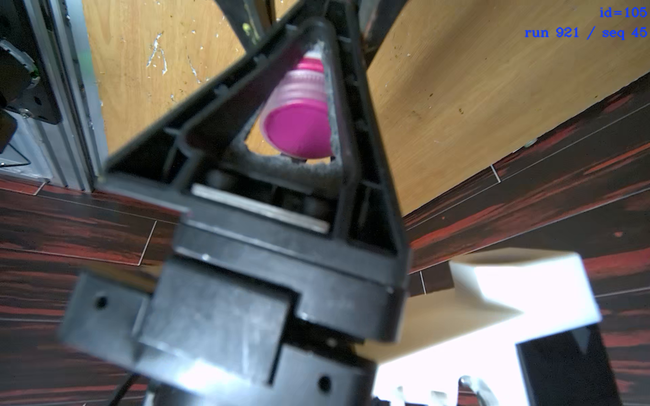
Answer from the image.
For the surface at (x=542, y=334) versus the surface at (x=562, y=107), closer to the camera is the surface at (x=542, y=334).
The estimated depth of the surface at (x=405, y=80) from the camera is 0.335 m.
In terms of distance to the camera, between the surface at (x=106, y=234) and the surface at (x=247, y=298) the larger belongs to the surface at (x=106, y=234).
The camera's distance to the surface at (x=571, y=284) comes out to 0.072 m.
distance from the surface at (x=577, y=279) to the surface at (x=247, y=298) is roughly 0.100 m
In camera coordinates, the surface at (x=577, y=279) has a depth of 0.072 m.
